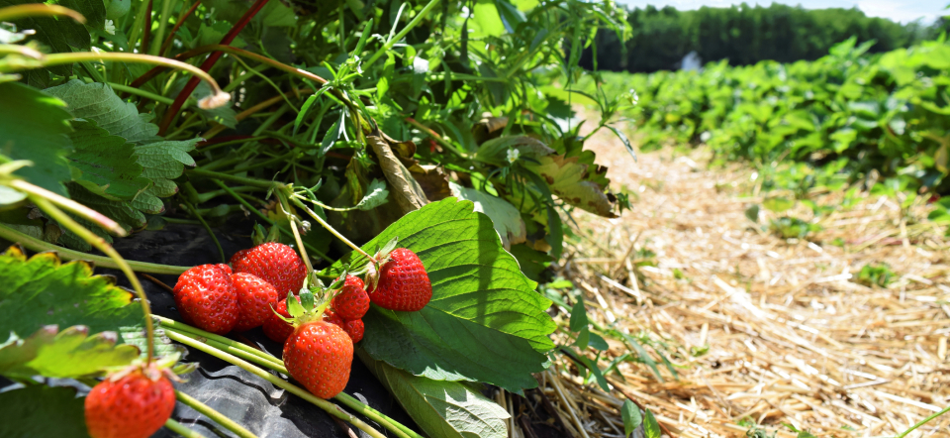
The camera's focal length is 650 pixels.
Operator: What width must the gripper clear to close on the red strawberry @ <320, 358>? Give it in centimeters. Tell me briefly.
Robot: The width across the red strawberry @ <320, 358> works out to 2.9cm.
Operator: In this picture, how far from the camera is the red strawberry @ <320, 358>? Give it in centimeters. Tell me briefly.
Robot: The red strawberry @ <320, 358> is at a depth of 26.9cm.
